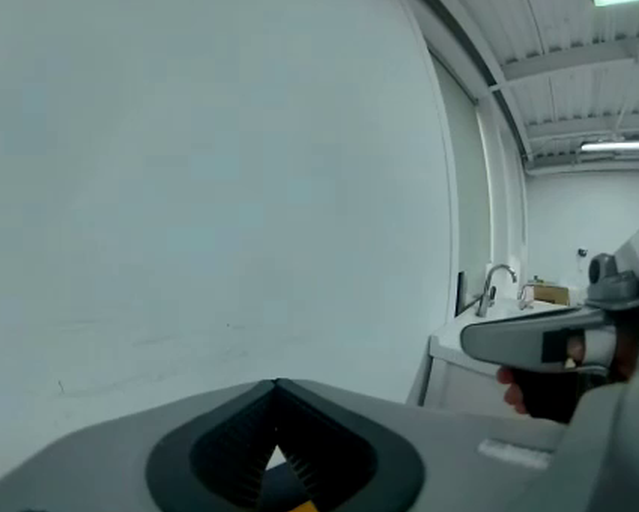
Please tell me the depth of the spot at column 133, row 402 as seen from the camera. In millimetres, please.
217mm

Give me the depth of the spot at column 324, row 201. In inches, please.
16.9in

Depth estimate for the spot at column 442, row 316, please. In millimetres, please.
811mm

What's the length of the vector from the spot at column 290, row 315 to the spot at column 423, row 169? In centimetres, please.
59.9cm

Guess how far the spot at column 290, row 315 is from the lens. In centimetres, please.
38.8cm

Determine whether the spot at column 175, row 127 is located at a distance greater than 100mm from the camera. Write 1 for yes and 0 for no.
1

